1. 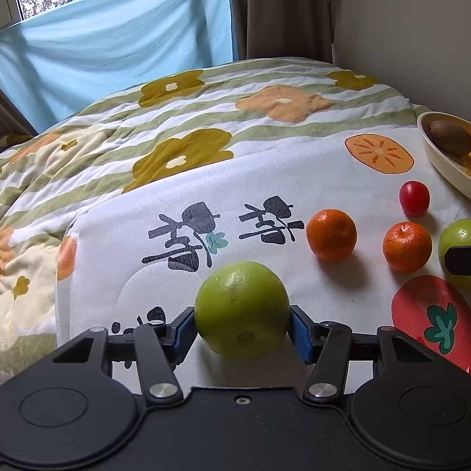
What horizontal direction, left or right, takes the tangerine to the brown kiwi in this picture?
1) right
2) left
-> 1
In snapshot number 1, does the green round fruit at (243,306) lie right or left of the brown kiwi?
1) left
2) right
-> 1
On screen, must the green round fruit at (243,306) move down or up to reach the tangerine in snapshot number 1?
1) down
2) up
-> 2
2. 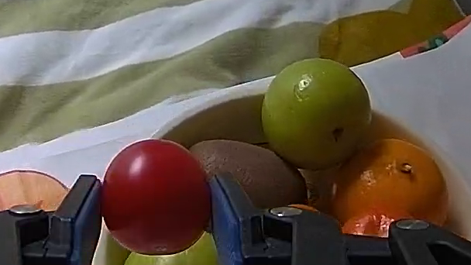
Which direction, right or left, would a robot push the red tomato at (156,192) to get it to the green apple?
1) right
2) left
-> 1
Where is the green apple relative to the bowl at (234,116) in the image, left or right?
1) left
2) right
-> 2
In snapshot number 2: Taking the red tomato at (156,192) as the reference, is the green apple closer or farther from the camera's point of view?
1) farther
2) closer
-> 1
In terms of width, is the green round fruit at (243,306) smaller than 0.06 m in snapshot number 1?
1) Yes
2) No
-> 1
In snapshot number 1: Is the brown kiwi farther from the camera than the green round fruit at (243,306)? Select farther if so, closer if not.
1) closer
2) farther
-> 2
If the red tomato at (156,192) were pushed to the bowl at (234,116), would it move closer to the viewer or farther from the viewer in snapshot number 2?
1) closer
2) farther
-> 2
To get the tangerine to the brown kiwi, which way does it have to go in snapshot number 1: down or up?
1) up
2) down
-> 1
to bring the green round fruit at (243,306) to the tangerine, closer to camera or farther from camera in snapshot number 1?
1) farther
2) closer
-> 1
